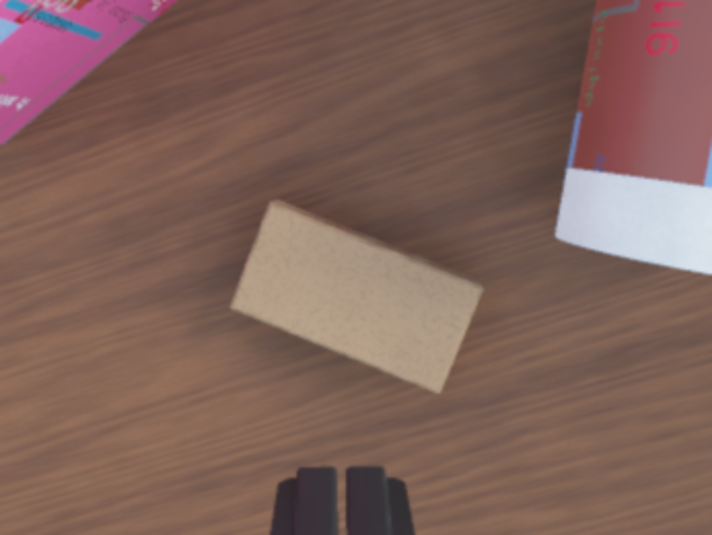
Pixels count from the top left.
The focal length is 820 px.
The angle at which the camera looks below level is 81 deg.
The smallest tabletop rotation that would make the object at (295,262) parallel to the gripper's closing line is 22 deg.
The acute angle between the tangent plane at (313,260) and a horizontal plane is 0 deg.
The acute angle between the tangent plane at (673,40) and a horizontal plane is 40 deg.
